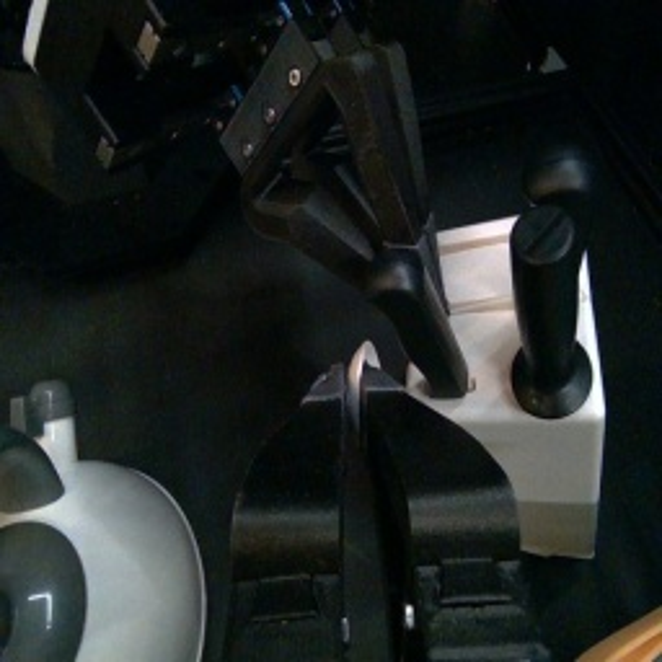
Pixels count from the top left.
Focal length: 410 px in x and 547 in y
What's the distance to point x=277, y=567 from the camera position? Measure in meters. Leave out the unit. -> 0.071
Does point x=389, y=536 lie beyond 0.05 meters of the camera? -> Yes.
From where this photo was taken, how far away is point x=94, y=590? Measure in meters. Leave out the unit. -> 0.162
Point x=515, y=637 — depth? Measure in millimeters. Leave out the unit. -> 64
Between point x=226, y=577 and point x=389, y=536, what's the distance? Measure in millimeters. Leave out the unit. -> 137
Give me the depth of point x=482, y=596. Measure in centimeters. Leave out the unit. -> 6.9
